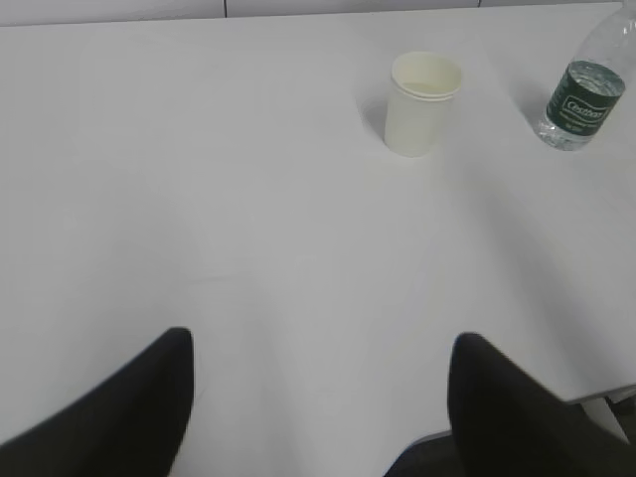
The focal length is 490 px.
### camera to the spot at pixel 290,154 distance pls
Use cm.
Approx. 49.4 centimetres.

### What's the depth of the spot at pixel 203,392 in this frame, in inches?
Approx. 13.3 inches.

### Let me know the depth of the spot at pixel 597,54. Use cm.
Approx. 45.1 centimetres.

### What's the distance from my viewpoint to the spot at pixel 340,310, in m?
Approx. 0.385 metres.

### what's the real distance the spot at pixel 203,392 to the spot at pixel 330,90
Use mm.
Approx. 363 millimetres.

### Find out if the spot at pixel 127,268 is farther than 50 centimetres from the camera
No.

